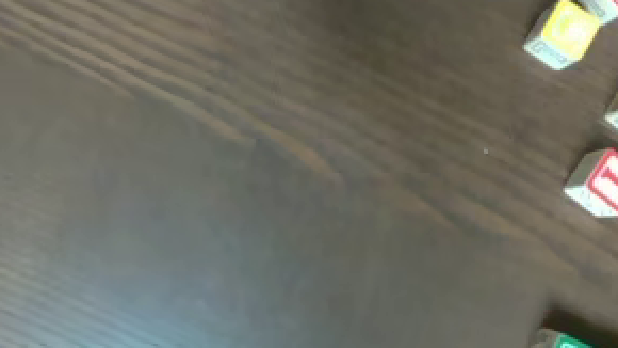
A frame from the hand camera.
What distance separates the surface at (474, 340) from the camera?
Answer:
about 0.423 m
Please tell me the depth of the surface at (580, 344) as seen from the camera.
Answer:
about 0.398 m
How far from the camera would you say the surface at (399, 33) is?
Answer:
about 0.436 m
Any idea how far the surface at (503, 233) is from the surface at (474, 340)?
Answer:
about 0.068 m
